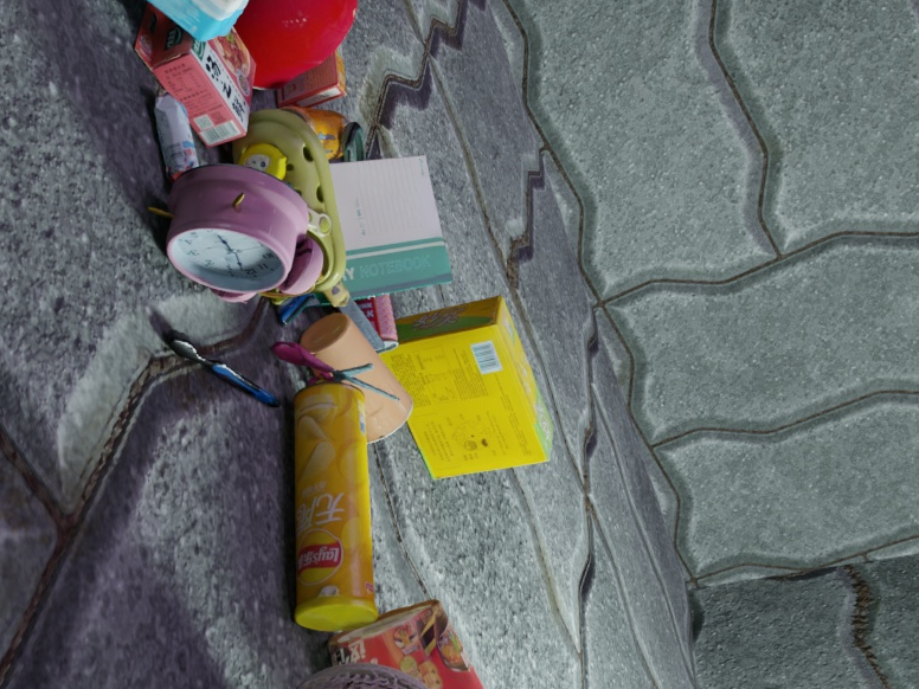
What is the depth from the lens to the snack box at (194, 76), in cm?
100.5
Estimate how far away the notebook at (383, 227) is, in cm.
117.3
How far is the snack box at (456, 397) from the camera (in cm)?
133.0
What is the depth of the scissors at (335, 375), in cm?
103.2
